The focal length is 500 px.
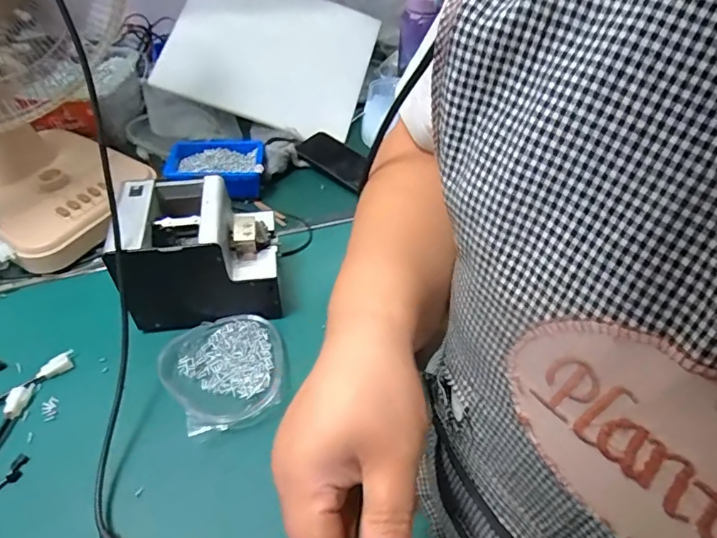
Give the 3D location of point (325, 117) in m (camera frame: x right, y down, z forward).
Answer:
(-0.083, -0.378, 1.257)

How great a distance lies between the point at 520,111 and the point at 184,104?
909mm

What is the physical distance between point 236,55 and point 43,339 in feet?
2.134

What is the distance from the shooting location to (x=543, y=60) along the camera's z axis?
0.676 ft

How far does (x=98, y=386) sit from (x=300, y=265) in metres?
0.297

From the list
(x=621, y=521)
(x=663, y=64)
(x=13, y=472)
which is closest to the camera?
(x=663, y=64)

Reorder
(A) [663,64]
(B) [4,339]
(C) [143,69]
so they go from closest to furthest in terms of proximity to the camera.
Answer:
1. (A) [663,64]
2. (B) [4,339]
3. (C) [143,69]

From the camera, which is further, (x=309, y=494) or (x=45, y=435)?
(x=45, y=435)

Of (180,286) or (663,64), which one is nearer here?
(663,64)

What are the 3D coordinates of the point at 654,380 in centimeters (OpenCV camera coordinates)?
(11.1, 4.2, 18.8)

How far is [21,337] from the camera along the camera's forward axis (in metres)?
0.698

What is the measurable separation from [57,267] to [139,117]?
36.9 cm

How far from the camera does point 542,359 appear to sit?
22.4 cm

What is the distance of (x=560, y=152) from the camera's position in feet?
0.656

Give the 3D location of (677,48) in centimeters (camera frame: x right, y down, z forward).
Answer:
(11.1, -7.7, 17.5)

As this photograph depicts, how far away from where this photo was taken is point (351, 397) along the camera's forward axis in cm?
23.2

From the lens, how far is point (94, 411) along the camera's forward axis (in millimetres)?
578

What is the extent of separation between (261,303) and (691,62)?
0.536 meters

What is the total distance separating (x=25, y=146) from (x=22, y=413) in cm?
49.6

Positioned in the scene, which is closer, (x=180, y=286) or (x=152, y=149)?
(x=180, y=286)

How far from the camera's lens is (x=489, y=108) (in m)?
0.224

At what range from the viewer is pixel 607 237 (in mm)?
195

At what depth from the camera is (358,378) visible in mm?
238
